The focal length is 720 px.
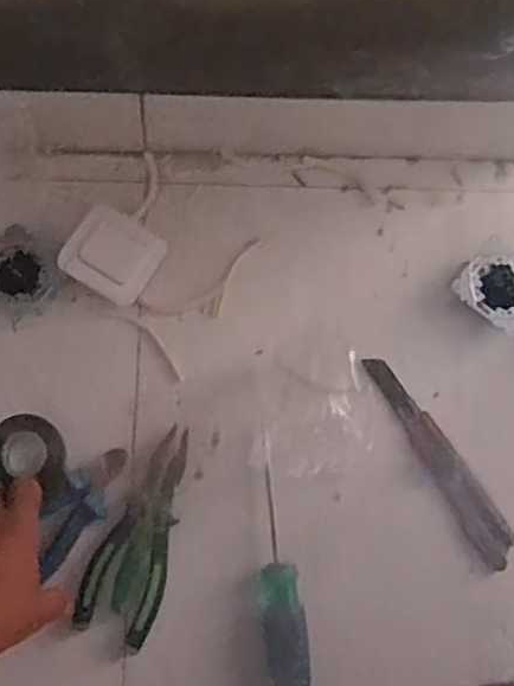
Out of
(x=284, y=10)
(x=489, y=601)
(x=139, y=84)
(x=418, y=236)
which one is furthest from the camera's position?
(x=418, y=236)

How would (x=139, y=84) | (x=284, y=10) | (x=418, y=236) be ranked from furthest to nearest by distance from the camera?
(x=418, y=236), (x=139, y=84), (x=284, y=10)

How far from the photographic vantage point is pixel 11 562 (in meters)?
0.486

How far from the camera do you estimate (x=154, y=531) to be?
0.595 meters

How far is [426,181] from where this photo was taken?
70.7cm

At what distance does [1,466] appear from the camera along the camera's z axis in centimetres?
60.1

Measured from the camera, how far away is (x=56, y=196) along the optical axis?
0.657 metres

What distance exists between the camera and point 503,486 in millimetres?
641

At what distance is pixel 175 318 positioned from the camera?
2.154 feet

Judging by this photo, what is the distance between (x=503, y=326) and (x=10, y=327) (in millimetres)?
437

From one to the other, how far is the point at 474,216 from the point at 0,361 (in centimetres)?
46.2

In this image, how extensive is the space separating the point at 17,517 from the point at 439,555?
346 mm

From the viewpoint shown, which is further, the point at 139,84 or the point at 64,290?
the point at 64,290

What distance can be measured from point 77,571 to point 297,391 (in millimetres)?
236

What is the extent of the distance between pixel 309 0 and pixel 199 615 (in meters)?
0.487

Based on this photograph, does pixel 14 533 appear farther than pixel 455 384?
No

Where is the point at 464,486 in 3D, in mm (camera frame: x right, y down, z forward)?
(171, 118, 636)

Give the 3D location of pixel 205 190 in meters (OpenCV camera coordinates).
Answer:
(-0.050, -0.148, 0.686)

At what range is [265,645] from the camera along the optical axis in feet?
2.001

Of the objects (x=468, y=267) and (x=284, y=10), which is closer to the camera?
(x=284, y=10)

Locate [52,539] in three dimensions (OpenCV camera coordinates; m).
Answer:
(-0.164, 0.157, 0.574)

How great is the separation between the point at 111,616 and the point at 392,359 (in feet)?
1.071

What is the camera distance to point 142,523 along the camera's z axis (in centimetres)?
59.3
